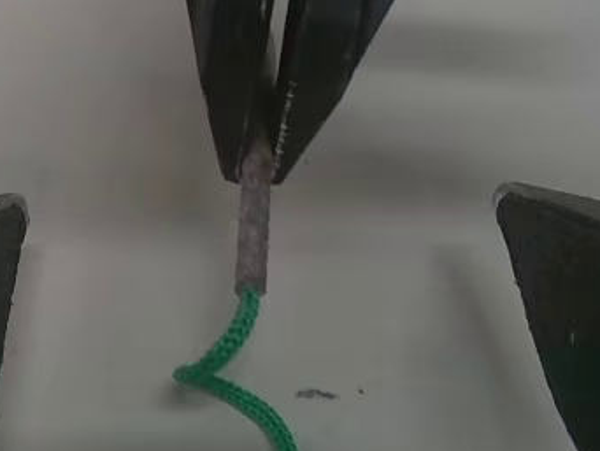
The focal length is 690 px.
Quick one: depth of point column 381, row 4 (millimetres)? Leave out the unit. 87
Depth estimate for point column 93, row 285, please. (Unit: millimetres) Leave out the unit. 105
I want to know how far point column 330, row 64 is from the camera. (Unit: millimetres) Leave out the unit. 89
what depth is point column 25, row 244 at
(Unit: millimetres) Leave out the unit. 106
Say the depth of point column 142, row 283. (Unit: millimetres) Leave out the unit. 106
